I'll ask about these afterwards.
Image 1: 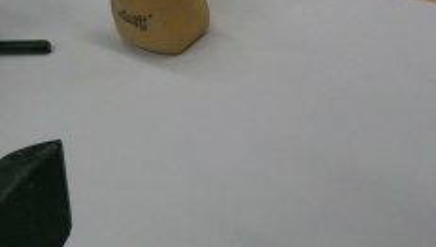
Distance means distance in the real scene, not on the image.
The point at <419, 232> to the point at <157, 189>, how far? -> Around 146 millimeters.
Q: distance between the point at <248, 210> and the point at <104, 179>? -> About 92 millimeters, straight-line.
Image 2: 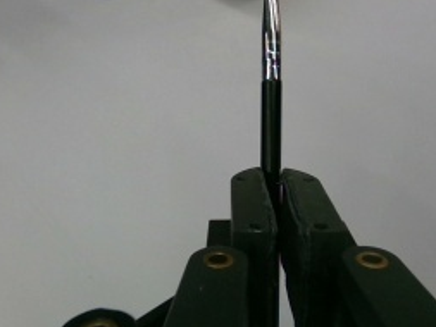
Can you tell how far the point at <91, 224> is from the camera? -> About 202 millimeters.
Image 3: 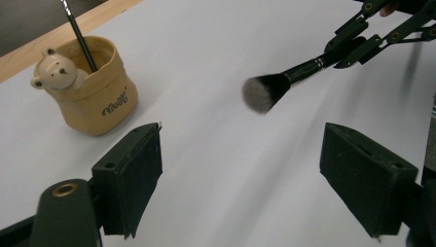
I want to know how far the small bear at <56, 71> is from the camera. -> Approximately 179 millimeters.
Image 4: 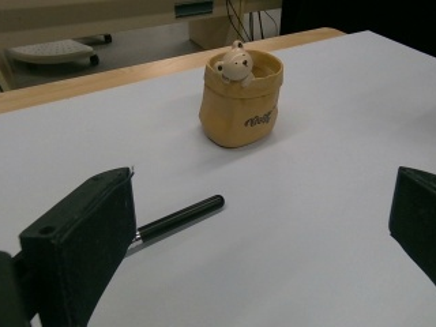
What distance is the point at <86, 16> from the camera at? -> Around 1277 millimeters.
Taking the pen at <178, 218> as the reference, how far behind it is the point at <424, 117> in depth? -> 133 millimeters behind.
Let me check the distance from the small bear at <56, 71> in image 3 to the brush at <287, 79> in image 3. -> I get 179 millimeters.
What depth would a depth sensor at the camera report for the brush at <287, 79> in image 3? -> I'd say 149 millimeters.
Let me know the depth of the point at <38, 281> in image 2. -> I'd estimate 192 millimeters.
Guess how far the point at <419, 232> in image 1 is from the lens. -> That's 209 millimeters.
